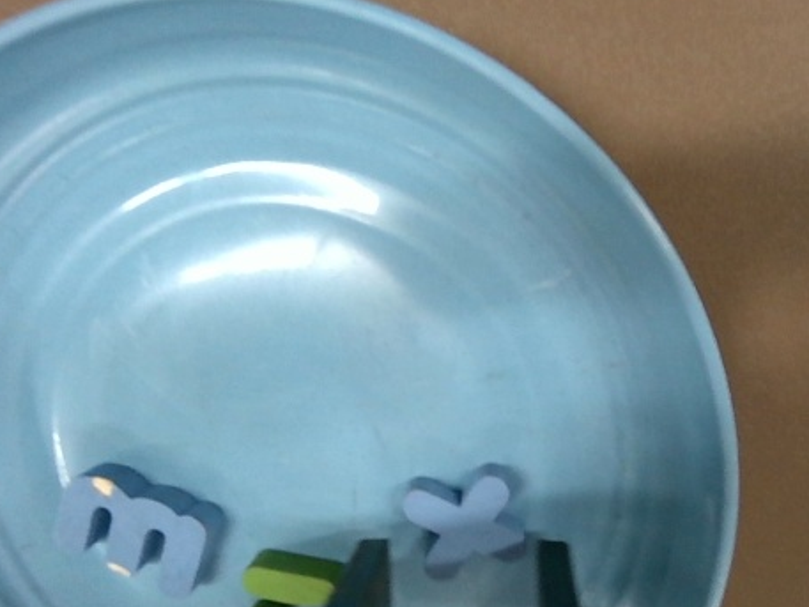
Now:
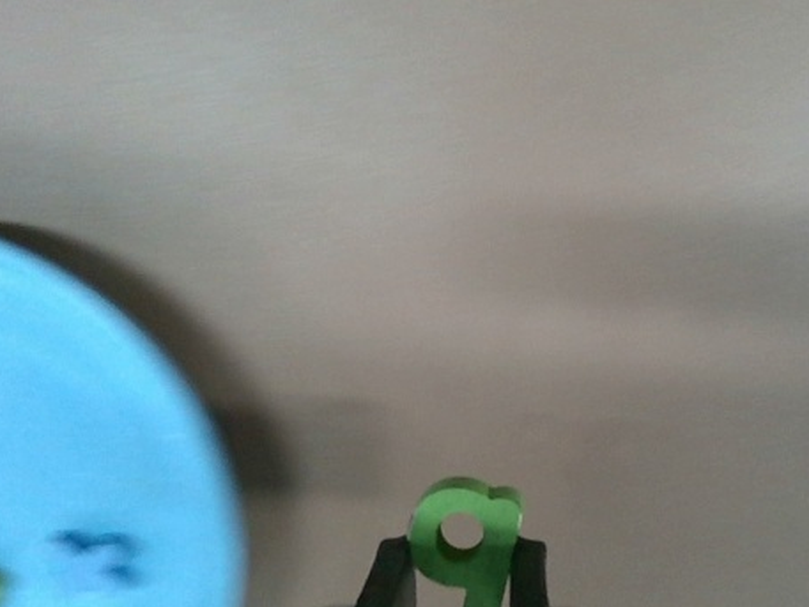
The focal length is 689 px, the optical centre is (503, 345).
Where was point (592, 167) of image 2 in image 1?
out of view
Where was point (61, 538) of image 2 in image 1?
[409, 492]
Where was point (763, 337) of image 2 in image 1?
out of view
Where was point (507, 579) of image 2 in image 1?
on the gripper
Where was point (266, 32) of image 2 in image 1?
out of view
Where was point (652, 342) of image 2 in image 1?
out of view
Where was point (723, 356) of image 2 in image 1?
out of view
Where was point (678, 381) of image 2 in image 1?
out of view
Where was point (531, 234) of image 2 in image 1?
out of view
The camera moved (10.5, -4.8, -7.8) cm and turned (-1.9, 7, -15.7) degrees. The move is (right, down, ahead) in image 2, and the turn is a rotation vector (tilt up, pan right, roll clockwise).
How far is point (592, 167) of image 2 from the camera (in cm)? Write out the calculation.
Match in image 1: out of view, so can't triangulate
Estimated depth ≈ 21.2 cm
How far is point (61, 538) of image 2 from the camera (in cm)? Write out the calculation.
Match in image 1: (409, 492)
Lens distortion: small
Corrected for the turn = (409, 492) rotated by (1.9, -7, 15.7) degrees = (289, 429)
Parallax in x = 289 - 61 = 228 px
Pixels from centre = 289 - 503 = -214 px
Depth = (focal length × move right - pixels from centre × move ahead) / parallax = (689 × 10.5 - (-214) × (-7.8)) / 228 = (7234.5 - 1669.2) / 228 = 5565.3 / 228 = 24.4 cm
